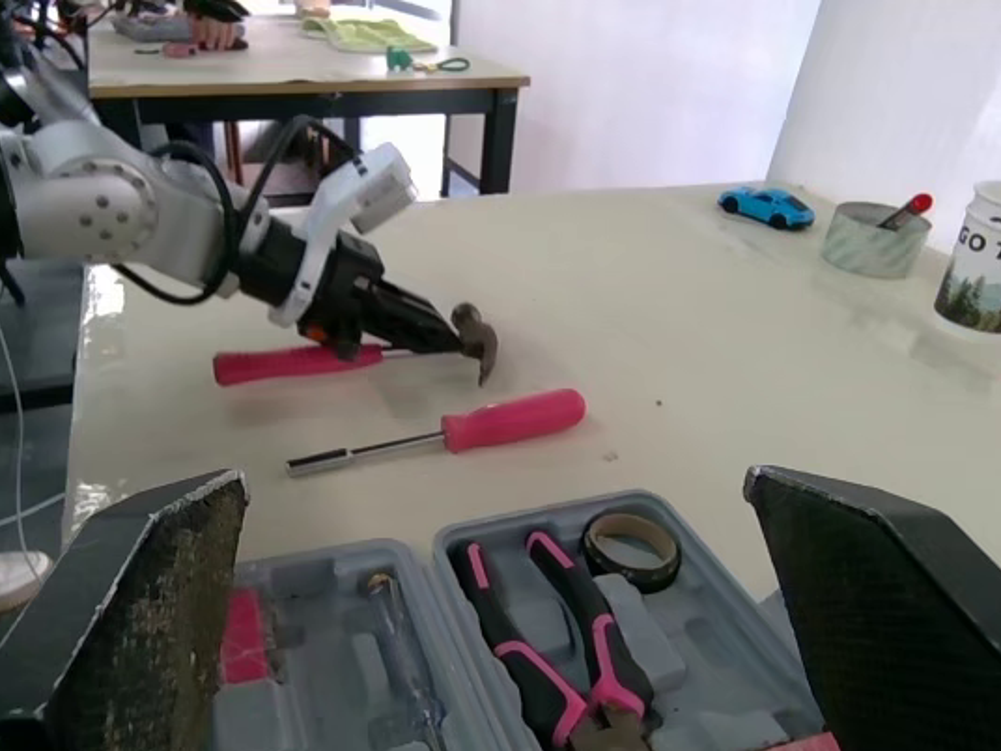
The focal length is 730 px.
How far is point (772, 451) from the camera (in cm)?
42.2
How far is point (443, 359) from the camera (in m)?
0.480
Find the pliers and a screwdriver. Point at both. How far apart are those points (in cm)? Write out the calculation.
Pliers: at (600, 727), depth ≈ 25.5 cm
Screwdriver: at (546, 411), depth ≈ 40.7 cm
Offset in the image plane ≈ 11.8 cm
Depth offset = 40.7 − 25.5 = 15.2 cm
Distance = √(offset in the image plane² + depth offset²) = √(11.8² + 15.2²) = 19.2 cm
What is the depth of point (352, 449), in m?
0.402
